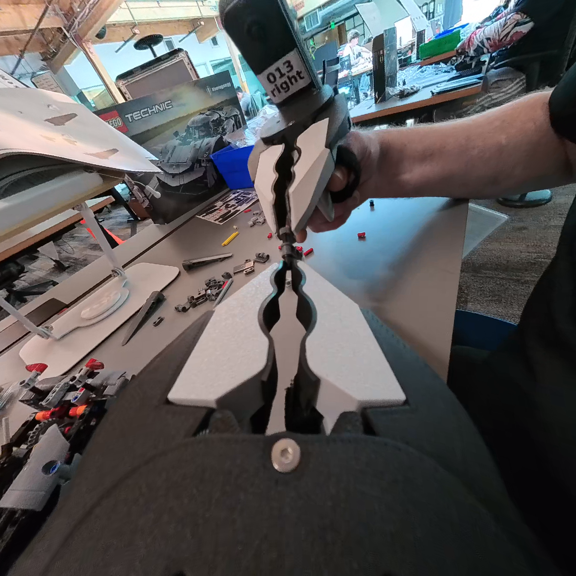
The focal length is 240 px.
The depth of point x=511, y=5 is 1174 millimeters.
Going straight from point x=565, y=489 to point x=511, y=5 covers 2046 millimeters.
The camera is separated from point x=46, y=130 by 336 millimeters.
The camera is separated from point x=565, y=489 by 118 millimeters.
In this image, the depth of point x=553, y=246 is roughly 1154 millimeters.
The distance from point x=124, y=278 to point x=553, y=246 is 1731 millimeters.
